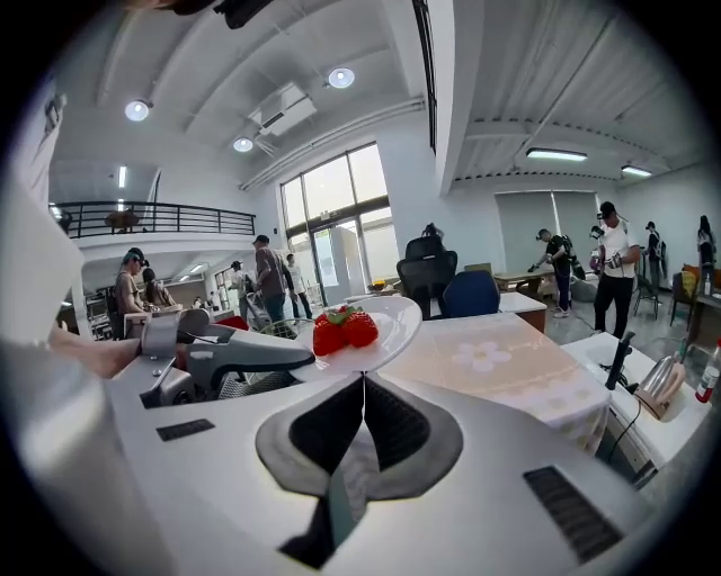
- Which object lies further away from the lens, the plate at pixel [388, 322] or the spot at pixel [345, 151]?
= spot at pixel [345, 151]
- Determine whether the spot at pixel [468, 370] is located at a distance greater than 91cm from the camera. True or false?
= false
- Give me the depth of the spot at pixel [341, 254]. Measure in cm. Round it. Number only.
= 324
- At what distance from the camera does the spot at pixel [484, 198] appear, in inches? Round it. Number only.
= 120
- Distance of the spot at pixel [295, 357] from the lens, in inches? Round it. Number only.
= 5
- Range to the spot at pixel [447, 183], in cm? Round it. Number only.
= 274
